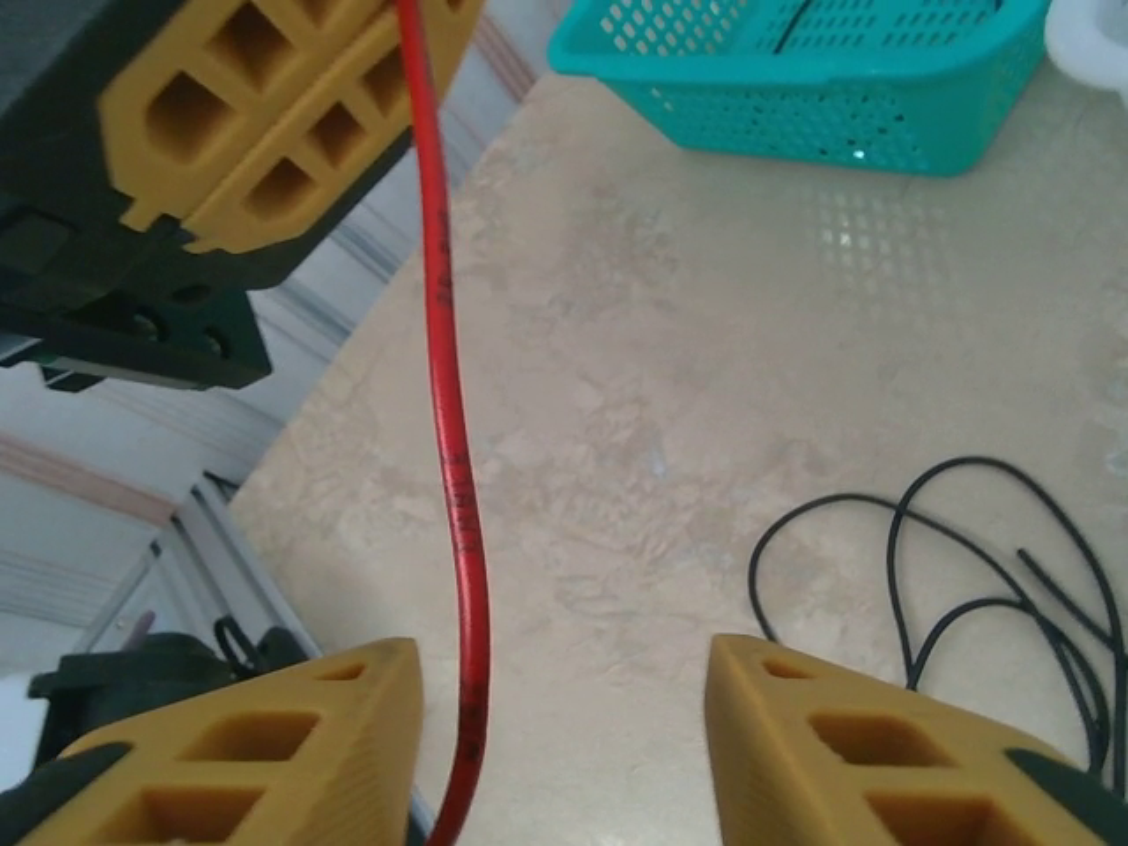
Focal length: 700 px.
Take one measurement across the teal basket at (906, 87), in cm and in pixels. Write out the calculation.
Actual size ≈ 20.9 cm
Edges: (608, 87), (1023, 87)
Apparent size = 1023 - 608 = 415 px
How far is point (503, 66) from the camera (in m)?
0.664
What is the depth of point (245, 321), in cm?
13.2
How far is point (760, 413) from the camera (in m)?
0.352
